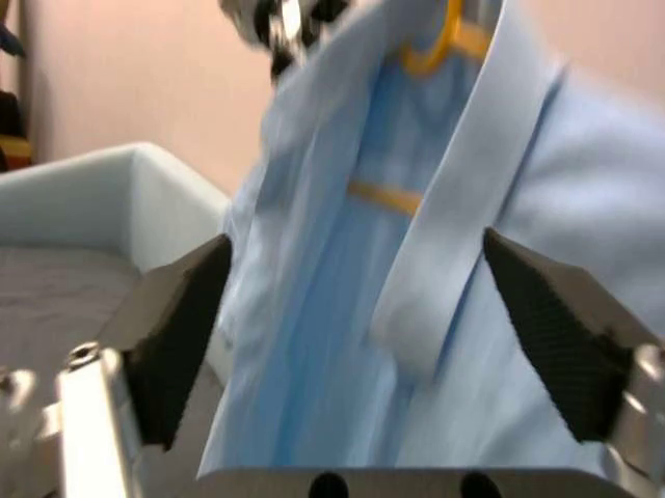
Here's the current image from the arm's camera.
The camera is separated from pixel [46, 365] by 31.6 inches.
